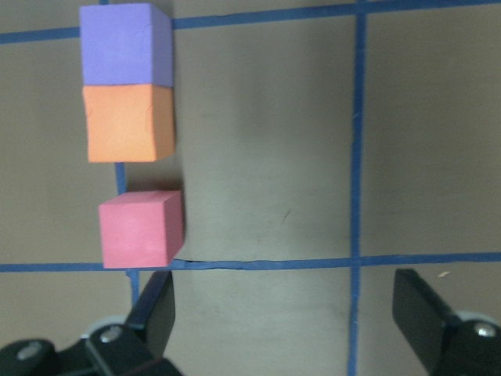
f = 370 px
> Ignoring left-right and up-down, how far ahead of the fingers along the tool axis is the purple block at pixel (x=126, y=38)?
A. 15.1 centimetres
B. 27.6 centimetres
A
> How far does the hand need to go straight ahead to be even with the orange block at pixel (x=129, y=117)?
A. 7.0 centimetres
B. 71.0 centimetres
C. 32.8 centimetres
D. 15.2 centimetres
D
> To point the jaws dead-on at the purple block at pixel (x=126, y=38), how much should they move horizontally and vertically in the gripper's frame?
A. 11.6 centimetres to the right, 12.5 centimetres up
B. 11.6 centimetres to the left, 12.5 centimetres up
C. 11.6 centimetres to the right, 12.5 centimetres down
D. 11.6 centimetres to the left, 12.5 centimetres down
B
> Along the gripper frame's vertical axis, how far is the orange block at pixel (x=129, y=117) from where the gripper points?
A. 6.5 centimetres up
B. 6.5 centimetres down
A
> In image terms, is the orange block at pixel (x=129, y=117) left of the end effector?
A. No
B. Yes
B
